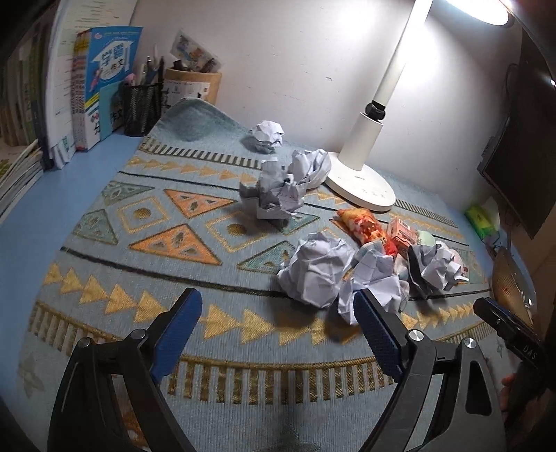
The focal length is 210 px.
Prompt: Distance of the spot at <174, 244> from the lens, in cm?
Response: 17.2 cm

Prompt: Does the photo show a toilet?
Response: no

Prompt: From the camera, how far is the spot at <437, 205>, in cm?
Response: 44.1 cm

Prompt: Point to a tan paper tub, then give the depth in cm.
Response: <192, 88>, 24.5 cm

